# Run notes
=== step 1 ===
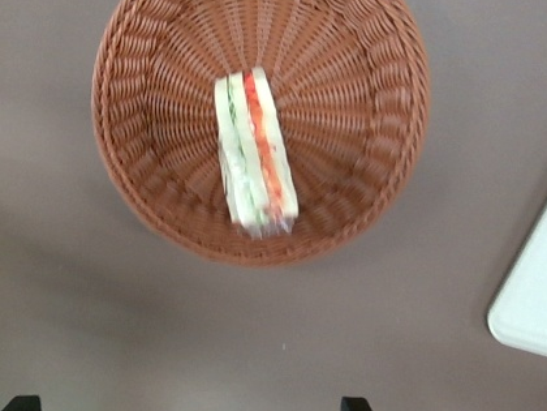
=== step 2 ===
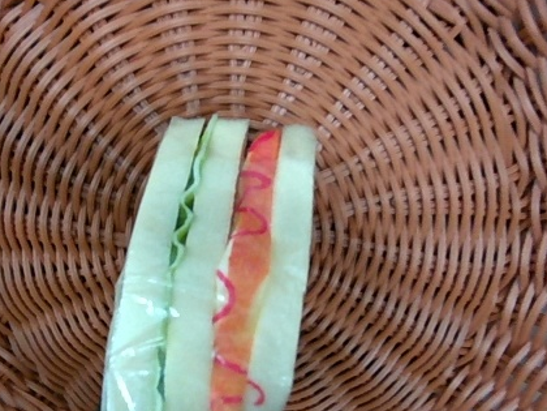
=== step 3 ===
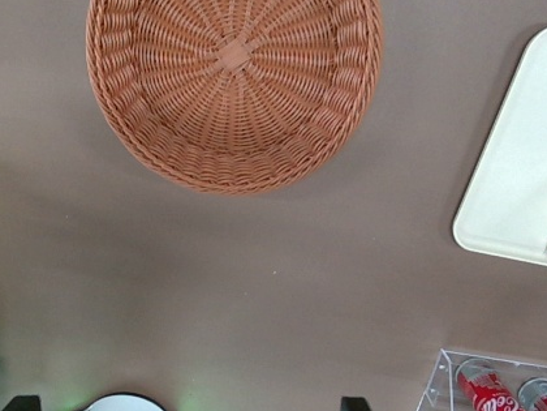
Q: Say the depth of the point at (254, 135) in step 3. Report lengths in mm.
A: 583
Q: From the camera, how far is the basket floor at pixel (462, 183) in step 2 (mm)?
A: 191
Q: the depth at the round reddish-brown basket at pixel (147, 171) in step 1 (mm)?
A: 494
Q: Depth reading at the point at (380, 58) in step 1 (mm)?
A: 463
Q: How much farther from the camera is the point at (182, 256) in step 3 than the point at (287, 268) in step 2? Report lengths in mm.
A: 516
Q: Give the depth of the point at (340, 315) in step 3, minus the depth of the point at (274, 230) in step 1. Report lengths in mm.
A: 284
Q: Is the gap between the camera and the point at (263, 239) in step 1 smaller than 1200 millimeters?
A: yep
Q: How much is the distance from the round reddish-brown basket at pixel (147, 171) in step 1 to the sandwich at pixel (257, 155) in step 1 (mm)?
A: 133
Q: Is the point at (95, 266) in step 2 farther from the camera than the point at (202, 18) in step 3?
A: nope
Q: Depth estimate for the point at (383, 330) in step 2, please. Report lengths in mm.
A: 203
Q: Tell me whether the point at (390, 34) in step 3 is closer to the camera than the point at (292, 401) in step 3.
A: yep
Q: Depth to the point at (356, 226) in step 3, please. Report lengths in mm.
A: 640
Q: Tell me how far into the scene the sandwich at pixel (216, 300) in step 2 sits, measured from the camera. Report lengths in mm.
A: 124
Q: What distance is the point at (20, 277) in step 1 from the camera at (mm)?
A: 562
